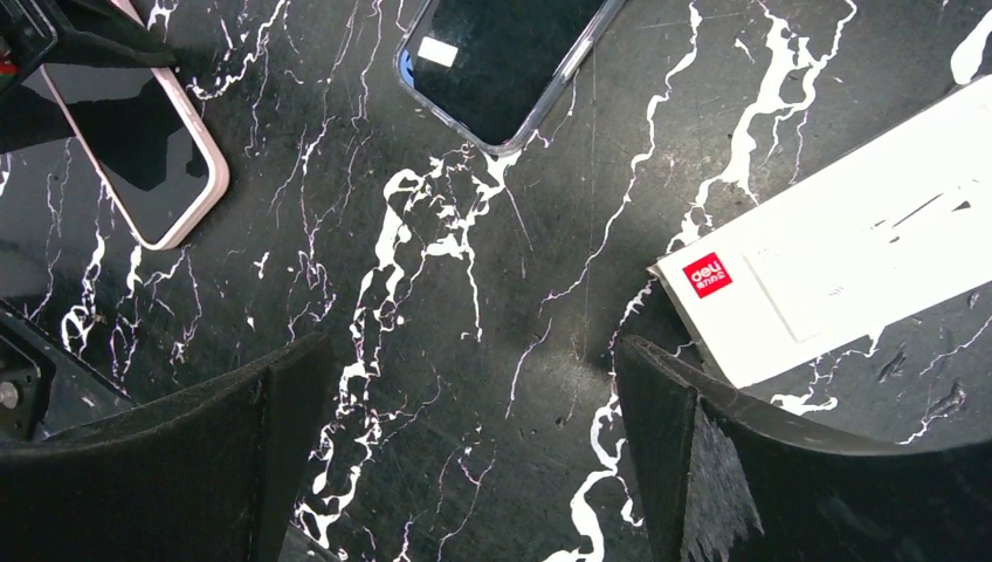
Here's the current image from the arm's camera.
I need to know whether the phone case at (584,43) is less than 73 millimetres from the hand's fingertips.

no

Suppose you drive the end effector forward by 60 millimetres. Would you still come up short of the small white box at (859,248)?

no

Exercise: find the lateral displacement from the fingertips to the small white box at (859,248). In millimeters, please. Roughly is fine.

right by 124

